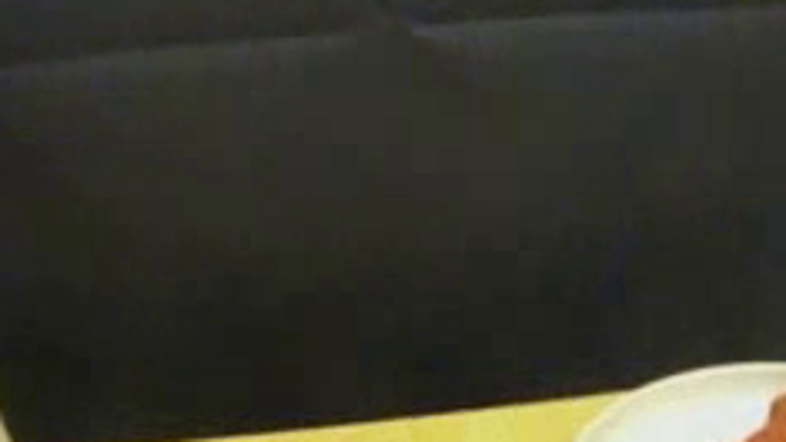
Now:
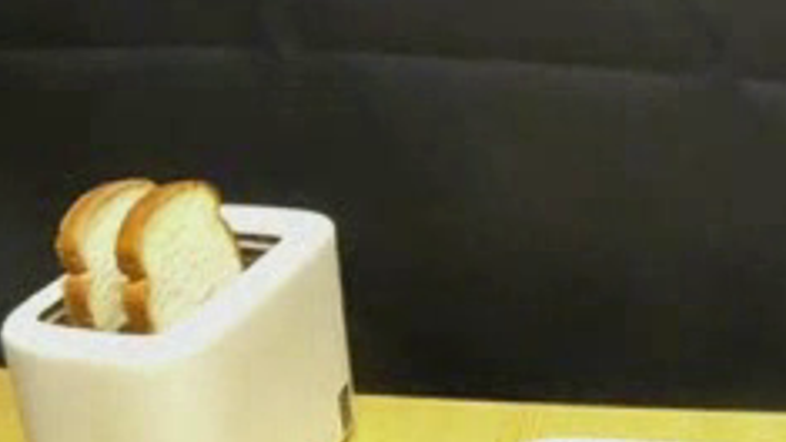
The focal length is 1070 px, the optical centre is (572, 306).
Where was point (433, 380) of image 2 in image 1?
[137, 419]
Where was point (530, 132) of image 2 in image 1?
[175, 125]
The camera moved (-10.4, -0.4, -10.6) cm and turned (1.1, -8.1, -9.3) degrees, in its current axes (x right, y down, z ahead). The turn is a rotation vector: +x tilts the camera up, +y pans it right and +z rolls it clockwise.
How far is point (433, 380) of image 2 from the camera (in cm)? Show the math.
Same point in image 1: (137, 419)
Lens distortion: too large to triangulate
Estimated depth ≈ 84.2 cm
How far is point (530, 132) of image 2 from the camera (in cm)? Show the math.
Same point in image 1: (175, 125)
Lens distortion: too large to triangulate
Estimated depth ≈ 76.9 cm
